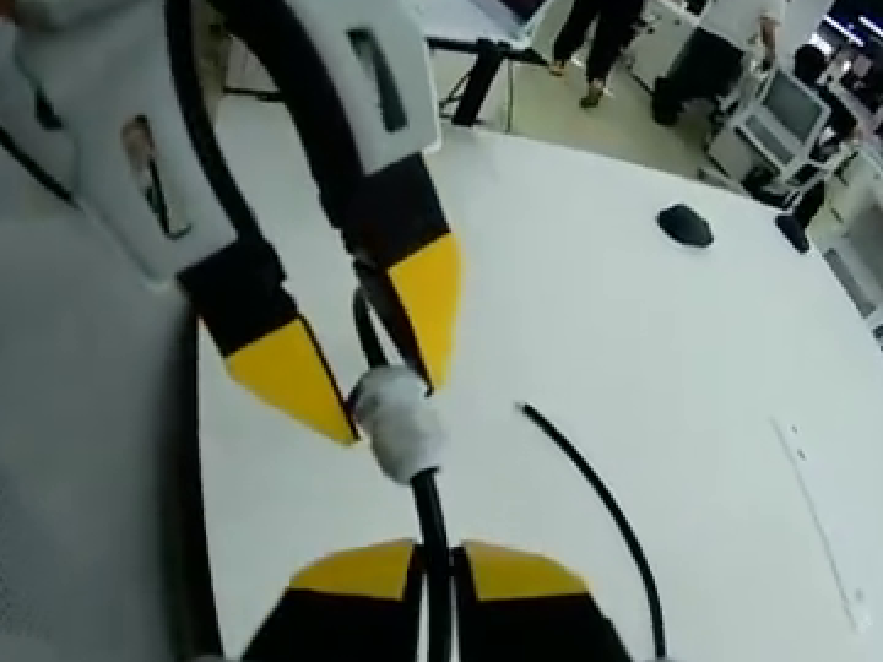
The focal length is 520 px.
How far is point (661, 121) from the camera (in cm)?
324.1
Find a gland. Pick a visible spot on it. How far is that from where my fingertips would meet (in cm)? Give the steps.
Where the fingertips would meet: at (460, 553), depth: about 12.5 cm
Gland: at (393, 418), depth: about 12.8 cm
Ahead = object depth - fingertip depth = 12.8 - 12.5 = 0.3 cm
Right of the fingertips: about -1.7 cm
Down from the fingertips: about -3.7 cm
Total distance = sqrt(ahead^2 + right^2 + down^2) = sqrt(0.3^2 + (-1.7)^2 + (-3.7)^2) = 4.1 cm
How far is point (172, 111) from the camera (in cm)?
8.7
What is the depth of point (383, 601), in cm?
7.7
